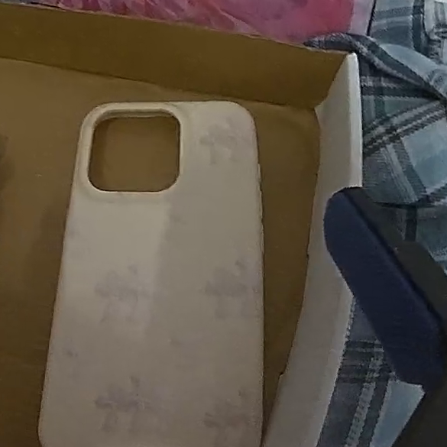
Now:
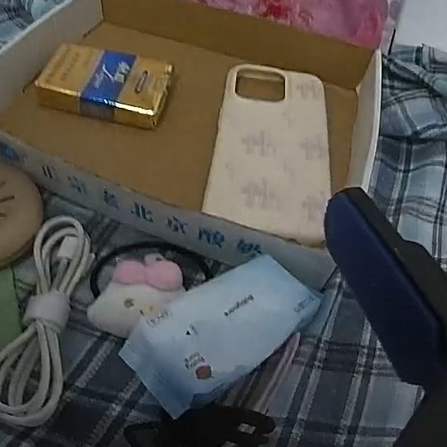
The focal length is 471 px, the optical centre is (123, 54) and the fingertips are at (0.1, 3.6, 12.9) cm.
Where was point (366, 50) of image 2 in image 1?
[327, 42]
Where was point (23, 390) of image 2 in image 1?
out of view
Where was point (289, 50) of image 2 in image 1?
[187, 63]
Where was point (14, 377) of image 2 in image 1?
out of view
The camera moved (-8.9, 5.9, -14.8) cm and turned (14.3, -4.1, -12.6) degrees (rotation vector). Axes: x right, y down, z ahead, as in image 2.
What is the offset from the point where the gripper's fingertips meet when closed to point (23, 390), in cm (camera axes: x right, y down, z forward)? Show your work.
Match in image 1: out of view, so can't triangulate
Depth by eye: about 15.8 cm
Right of the camera: about -4.2 cm
Down from the camera: about 14.1 cm
Offset = (right, down, depth) - fingertips = (-4.2, 14.1, 15.8) - (0.1, 3.6, 12.9) = (-4.3, 10.5, 2.9) cm
Between the fingers? no
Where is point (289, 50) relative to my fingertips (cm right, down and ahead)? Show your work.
Match in image 1: (187, 63)
Lens distortion: small
Without the rotation = (187, 63) rotated by (-14.3, 4.1, 12.6) degrees = (208, 202)
Shift in y = 202 - 50 = 152 px
Pixels from centre = 202 - 54 = 148 px
Depth = (focal length * move down - pixels from centre * move ahead) / shift = (471 * 5.9 - 148 * (-14.8)) / 152 = (2778.9 - (-2190.4)) / 152 = 4969.3 / 152 = 32.7 cm
Right of the camera: about 12.1 cm
Down from the camera: about -0.3 cm
Offset = (right, down, depth) - fingertips = (12.1, -0.3, 32.7) - (0.1, 3.6, 12.9) = (12.0, -3.9, 19.8) cm
Between the fingers? no
